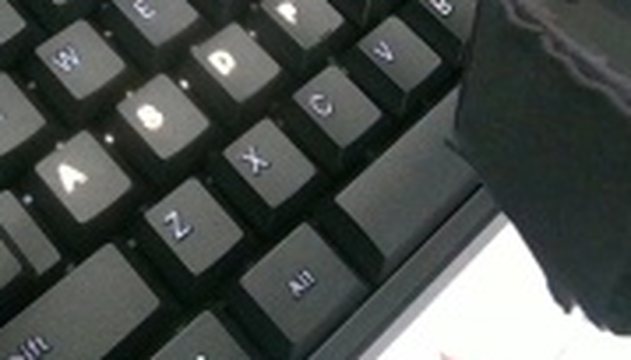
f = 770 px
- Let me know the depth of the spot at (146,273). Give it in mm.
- Around 131 mm.
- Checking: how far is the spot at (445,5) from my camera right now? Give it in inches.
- Around 6.6 in.
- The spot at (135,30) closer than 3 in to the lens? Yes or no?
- No.
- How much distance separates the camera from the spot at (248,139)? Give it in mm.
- Around 143 mm.
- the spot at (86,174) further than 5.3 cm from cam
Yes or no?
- Yes.
